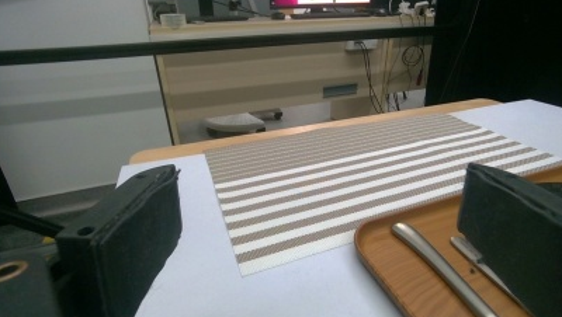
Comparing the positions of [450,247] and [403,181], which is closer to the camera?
[450,247]

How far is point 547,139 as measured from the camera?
0.458 meters

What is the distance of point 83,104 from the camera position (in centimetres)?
124.1

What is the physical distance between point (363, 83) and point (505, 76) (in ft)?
2.129

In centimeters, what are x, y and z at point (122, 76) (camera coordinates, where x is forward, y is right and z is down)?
(125.5, -64.8, -33.8)

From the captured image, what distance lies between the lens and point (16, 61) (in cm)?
87.8

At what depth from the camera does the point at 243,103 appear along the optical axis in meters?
1.525

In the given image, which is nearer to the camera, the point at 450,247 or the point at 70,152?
the point at 450,247

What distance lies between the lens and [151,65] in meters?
1.277

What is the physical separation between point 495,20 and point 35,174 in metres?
2.065

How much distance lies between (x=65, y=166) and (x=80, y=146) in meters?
0.113

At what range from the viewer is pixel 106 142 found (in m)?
1.330

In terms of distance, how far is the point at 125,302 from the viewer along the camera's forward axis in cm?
6.7

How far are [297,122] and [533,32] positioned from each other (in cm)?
139.0

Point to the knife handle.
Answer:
[439, 265]

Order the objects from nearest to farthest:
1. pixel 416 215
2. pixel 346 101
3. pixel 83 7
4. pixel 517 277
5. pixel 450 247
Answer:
pixel 517 277 → pixel 450 247 → pixel 416 215 → pixel 83 7 → pixel 346 101

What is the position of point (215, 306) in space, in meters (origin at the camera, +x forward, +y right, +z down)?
(0.221, -0.047, 0.107)

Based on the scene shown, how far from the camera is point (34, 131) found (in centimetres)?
121.6
